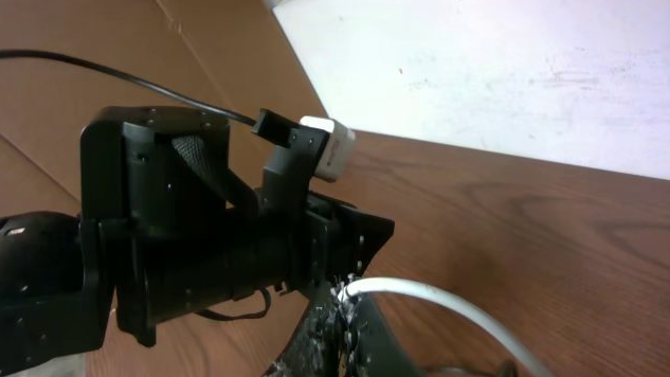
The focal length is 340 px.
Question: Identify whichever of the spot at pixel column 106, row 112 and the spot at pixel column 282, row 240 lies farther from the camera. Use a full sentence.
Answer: Of the spot at pixel column 106, row 112 and the spot at pixel column 282, row 240, the one sitting further away is the spot at pixel column 282, row 240.

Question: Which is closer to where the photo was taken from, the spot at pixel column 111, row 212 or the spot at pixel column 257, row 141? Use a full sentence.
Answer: Comparing the spot at pixel column 111, row 212 and the spot at pixel column 257, row 141, the smaller distance from the camera belongs to the spot at pixel column 111, row 212.

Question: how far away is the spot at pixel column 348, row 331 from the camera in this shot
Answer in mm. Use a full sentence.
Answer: Looking through the camera, the spot at pixel column 348, row 331 is about 70 millimetres away.

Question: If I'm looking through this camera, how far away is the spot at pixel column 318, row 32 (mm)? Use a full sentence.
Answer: Measured from the camera, the spot at pixel column 318, row 32 is 756 millimetres away.

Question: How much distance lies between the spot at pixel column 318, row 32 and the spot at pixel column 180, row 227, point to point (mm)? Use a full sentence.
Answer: A string stretched from the spot at pixel column 318, row 32 to the spot at pixel column 180, row 227 would measure 690 millimetres.

